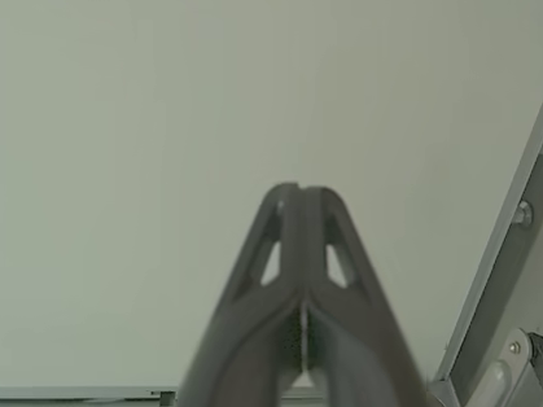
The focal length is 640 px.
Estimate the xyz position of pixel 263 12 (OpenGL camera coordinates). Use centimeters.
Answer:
(-0.8, 19.0, -62.0)

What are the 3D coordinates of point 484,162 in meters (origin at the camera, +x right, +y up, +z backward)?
(0.255, 0.048, -0.755)

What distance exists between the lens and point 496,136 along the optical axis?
0.734 m

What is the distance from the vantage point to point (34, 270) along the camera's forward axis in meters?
0.771

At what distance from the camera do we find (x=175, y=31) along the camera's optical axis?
62.4 cm

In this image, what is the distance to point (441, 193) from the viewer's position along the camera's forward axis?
777 mm

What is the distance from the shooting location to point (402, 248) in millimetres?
823

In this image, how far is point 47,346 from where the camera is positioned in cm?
84.5

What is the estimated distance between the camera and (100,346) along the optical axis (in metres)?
0.858

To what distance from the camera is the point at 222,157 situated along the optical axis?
0.714 m

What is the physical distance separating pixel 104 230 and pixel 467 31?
465 mm

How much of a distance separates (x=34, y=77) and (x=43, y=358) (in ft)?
1.332

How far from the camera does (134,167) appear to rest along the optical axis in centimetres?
70.9

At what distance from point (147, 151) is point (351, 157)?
232 millimetres

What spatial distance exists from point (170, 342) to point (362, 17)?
50.1 centimetres

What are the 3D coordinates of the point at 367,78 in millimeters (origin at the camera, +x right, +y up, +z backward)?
(104, 134, -675)
